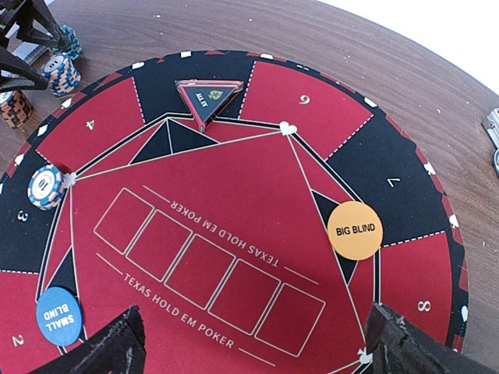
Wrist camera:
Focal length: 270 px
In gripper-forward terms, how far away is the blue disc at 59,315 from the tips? That'd be 3.4 cm.
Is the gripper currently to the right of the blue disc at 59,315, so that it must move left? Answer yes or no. yes
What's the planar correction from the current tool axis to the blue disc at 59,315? Move 15.4 cm left and 6.8 cm down.
